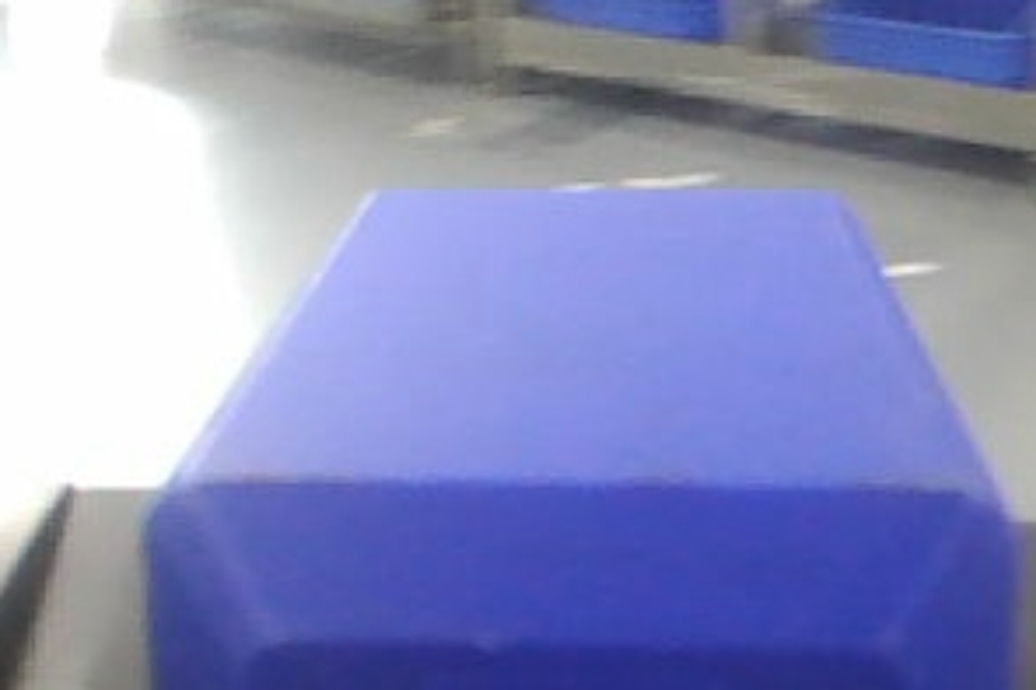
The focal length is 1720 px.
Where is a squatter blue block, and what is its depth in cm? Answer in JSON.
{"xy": [582, 565], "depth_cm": 8.5}
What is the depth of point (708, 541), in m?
0.086
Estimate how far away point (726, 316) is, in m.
0.110
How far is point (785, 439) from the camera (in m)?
0.092
